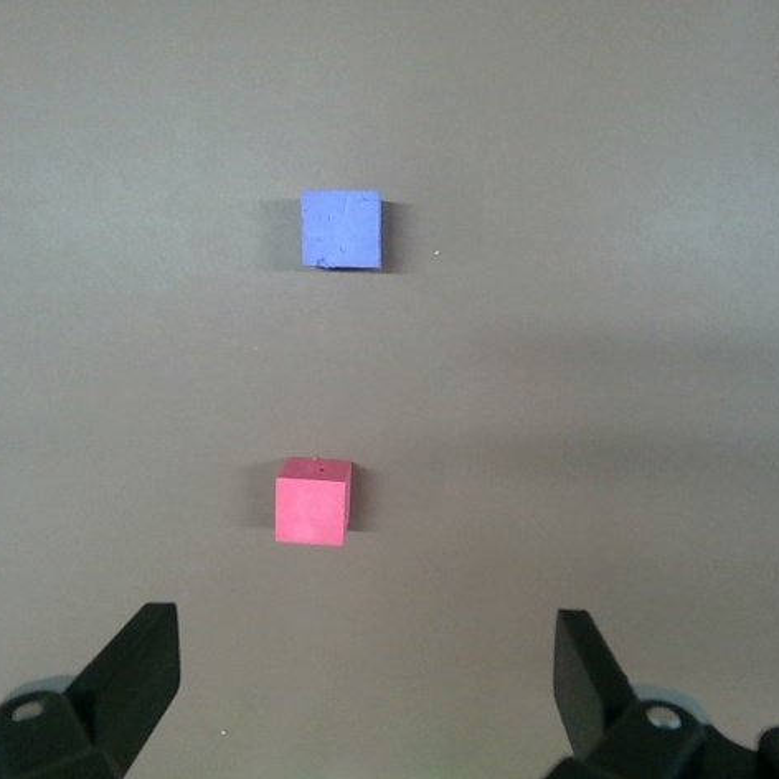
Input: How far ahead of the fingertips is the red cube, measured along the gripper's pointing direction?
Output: 38.3 centimeters.
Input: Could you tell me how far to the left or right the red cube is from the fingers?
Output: Left: 6.9 centimeters.
